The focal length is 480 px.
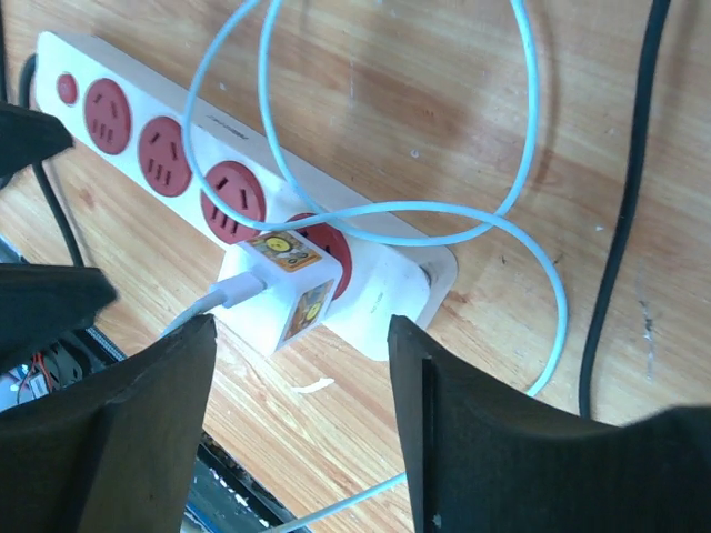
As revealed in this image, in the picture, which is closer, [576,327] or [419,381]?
[419,381]

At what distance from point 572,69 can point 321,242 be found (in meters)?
0.101

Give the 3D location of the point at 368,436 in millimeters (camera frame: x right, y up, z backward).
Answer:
(6, -89, -252)

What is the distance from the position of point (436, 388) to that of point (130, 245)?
277 millimetres

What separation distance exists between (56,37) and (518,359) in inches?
10.78

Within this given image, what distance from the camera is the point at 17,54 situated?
309 millimetres

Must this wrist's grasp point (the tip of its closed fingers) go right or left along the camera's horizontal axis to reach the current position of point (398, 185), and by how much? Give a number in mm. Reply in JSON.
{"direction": "right", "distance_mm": 34}

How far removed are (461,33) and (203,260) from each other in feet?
0.604

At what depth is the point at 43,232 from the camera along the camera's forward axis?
14.71 inches

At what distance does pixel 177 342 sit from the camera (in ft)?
0.370

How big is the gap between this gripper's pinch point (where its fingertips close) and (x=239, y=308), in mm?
32

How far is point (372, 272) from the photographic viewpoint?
0.590 feet

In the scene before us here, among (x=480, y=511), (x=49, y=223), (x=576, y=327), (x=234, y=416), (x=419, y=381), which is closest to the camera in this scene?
(x=480, y=511)

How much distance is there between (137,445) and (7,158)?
0.417ft

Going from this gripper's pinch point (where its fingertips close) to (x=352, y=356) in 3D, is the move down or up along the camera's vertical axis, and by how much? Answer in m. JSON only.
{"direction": "down", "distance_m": 0.026}

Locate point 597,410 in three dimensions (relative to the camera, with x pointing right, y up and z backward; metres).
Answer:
(0.089, -0.053, -0.183)

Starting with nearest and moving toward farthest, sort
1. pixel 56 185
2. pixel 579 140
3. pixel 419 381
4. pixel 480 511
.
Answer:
pixel 480 511 < pixel 419 381 < pixel 579 140 < pixel 56 185

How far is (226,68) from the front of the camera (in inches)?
8.67

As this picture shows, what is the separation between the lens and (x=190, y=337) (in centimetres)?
12.0

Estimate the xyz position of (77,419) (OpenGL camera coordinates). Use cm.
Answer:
(-4.1, -2.2, -6.7)

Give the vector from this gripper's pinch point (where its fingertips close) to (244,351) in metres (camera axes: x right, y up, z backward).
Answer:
(-0.050, -0.032, -0.135)

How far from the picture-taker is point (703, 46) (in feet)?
0.441

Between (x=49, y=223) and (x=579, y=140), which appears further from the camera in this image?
(x=49, y=223)

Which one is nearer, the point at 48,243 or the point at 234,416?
the point at 234,416

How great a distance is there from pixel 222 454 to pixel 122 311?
0.426ft

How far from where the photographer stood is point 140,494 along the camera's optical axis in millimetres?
87

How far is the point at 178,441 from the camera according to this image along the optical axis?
0.357 feet
